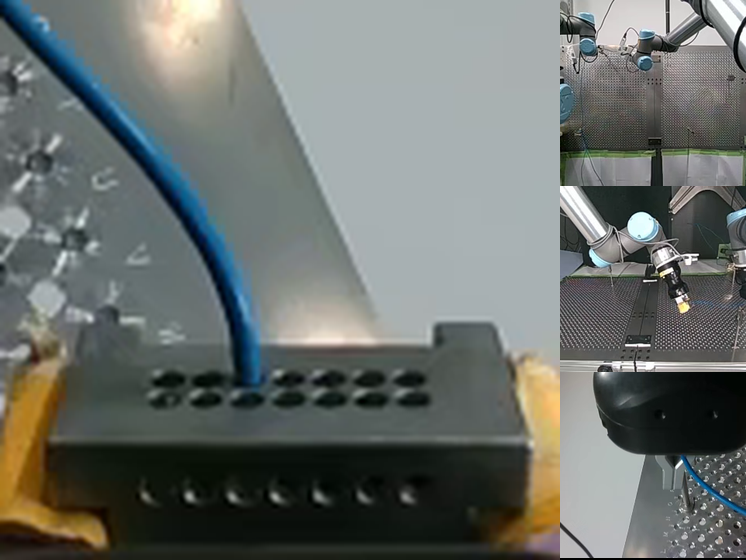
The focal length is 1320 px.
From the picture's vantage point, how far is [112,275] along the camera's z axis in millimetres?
311

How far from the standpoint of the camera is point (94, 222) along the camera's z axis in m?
0.311

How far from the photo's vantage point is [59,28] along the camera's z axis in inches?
12.37

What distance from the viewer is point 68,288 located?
308 mm

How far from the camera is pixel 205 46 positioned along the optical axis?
1.059 ft

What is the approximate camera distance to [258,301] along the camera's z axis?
1.047ft

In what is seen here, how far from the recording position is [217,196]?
31.9cm

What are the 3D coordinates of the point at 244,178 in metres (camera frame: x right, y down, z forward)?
(-0.009, -0.025, 0.322)

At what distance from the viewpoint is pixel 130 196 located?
1.029ft

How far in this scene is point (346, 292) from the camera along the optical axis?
325 millimetres
